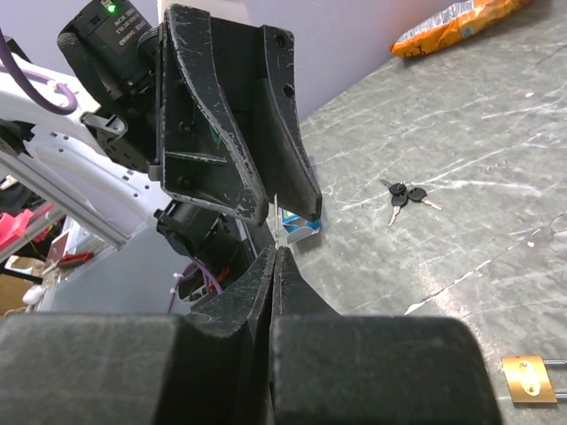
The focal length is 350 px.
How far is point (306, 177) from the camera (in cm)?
16.7
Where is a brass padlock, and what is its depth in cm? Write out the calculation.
Pixel: (530, 385)
Edges: (534, 356), (534, 403)
Size in the image = 403 − 356 = 47 px
Physical size ≈ 3.7 cm
Distance = focal length × physical size / size in the image = 350 × 3.7 / 47 = 27.6 cm
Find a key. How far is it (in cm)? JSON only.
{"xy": [416, 194], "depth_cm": 47.9}
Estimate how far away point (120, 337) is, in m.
0.033
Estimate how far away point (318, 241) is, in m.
0.519
